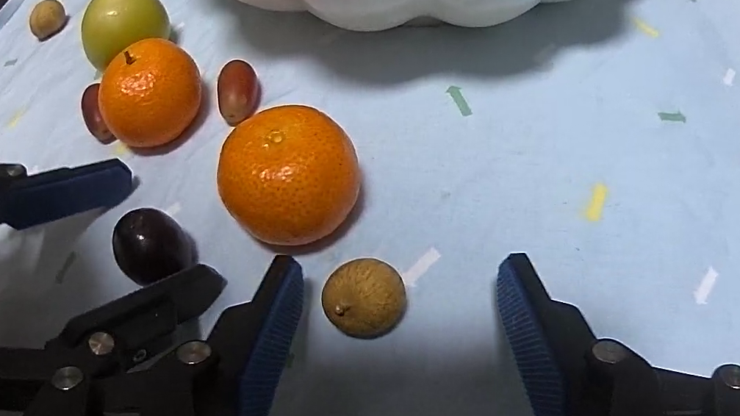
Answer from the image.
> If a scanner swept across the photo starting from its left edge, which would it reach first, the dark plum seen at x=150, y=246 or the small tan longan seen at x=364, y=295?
the dark plum
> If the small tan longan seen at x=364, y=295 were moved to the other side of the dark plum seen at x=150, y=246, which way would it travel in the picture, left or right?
left
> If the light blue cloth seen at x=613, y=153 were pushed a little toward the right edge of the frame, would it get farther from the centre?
yes
